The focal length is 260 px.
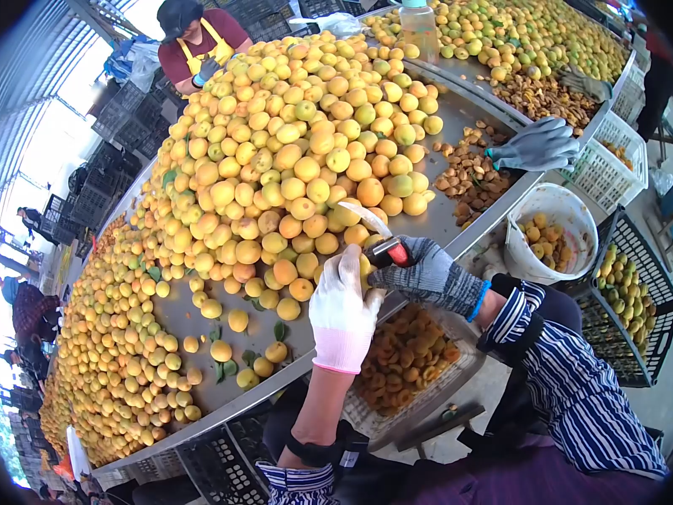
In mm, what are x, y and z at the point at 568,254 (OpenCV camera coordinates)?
(733, 0, 572)

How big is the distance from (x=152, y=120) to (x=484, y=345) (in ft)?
8.341

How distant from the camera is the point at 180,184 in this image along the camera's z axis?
51.5cm

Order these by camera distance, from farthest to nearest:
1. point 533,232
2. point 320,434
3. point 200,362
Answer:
point 533,232
point 200,362
point 320,434

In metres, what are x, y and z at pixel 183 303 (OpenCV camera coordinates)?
(-0.421, 0.138, 0.608)

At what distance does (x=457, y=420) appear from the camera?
60.0cm

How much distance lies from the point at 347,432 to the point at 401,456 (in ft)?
1.850

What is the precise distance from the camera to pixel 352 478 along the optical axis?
0.296 m

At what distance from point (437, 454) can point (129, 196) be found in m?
1.596

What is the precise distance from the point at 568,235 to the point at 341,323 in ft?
2.617

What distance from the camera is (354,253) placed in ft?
0.977

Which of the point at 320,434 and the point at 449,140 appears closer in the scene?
the point at 320,434

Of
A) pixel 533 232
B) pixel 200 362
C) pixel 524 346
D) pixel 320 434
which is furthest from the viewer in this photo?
pixel 533 232

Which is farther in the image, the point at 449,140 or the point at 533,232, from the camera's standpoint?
the point at 533,232

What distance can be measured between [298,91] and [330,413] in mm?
583

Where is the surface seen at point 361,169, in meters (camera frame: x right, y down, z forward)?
(0.046, -0.155, 0.464)

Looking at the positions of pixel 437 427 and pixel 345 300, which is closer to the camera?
pixel 345 300

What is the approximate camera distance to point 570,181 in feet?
2.348

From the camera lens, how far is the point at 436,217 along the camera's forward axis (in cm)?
46.1

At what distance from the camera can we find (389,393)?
0.652 meters

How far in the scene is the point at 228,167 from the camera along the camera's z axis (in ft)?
1.631

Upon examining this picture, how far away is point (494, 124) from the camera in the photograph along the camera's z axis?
458 mm

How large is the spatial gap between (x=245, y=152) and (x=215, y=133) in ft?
0.342
